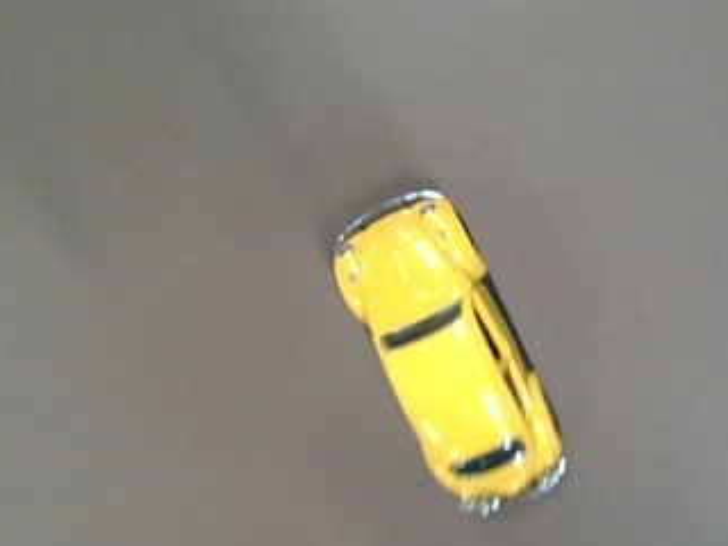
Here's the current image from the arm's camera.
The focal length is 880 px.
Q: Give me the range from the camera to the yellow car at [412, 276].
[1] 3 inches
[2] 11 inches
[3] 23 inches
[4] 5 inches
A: 2
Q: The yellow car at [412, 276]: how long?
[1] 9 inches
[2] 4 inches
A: 2
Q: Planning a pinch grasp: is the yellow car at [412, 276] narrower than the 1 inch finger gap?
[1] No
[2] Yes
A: 1
